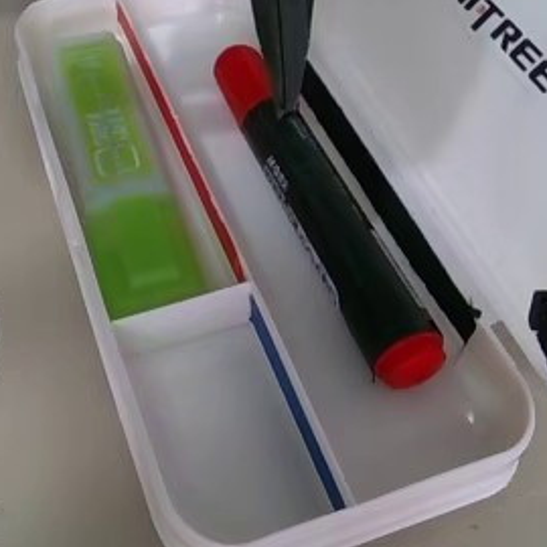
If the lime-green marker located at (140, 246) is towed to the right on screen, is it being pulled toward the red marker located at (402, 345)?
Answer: yes
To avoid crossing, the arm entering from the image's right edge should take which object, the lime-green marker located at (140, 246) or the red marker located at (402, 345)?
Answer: the red marker
